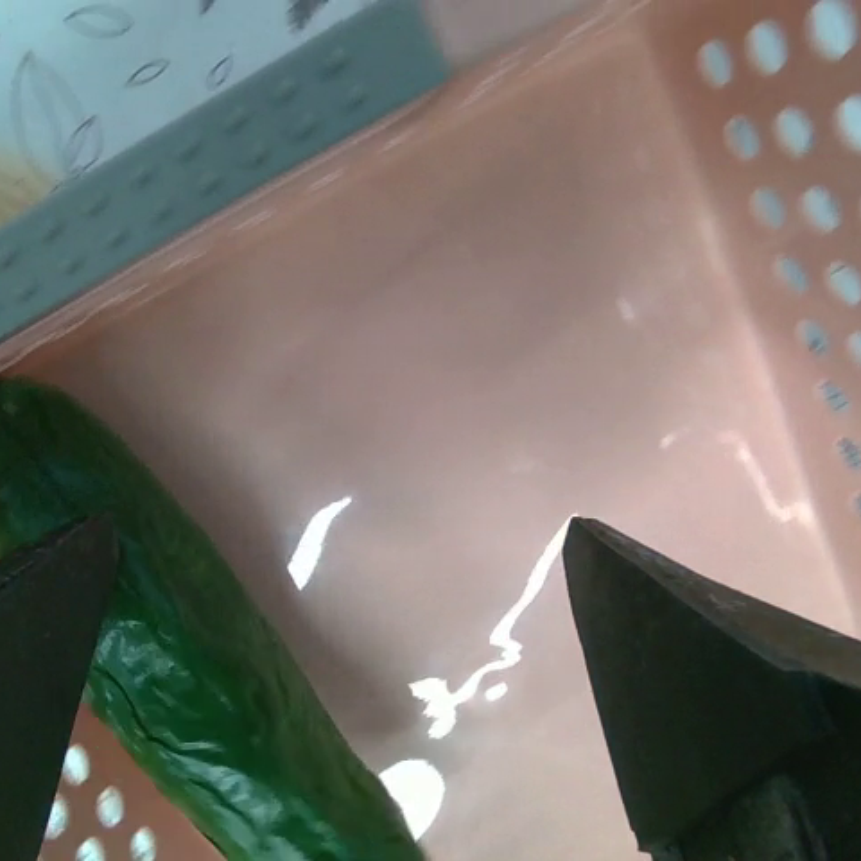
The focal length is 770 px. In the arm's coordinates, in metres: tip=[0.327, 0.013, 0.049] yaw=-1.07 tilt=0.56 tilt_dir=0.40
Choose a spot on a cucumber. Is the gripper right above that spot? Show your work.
Cucumber: pixel (198, 691)
Where the gripper would land: (327, 464)
Offset right in the image ≈ -0.028 m
Offset up in the image ≈ -0.033 m
Image right, in the arm's axes = (cos(yaw), sin(yaw)) = (cos(-1.07), sin(-1.07)) = (0.480, -0.877)
Image up, in the arm's axes = (-sin(yaw), cos(yaw)) = (0.877, 0.480)
Move = offset right * image right + offset up * image up = -0.028 * (0.480, -0.877) + (-0.033) * (0.877, 0.480) = (-0.042, 0.009) m
New position = tip + move = (0.327, 0.013) + (-0.042, 0.009) = (0.285, 0.022) m
Length of the move = sqrt((-0.042)^2 + 0.009^2) = 0.043 m
Lined up (within 0.02 m)? 0.043 >= 0.02, so no
